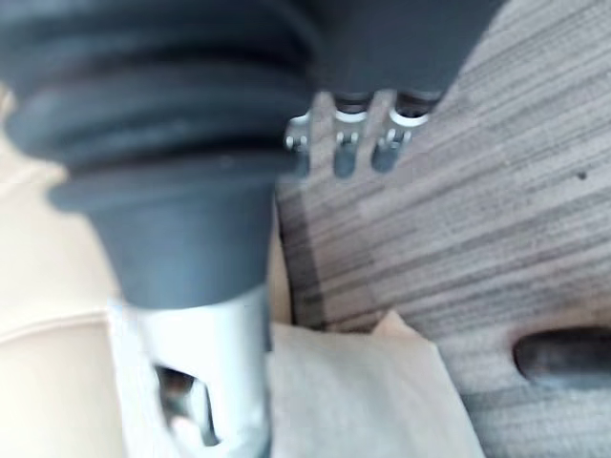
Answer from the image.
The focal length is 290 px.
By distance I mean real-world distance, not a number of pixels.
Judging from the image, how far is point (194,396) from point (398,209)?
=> about 0.477 m
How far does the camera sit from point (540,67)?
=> about 0.448 m
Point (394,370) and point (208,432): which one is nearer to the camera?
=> point (208,432)
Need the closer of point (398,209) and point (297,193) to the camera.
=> point (398,209)
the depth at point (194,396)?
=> about 0.075 m
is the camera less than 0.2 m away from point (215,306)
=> yes
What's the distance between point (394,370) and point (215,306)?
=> about 0.279 m
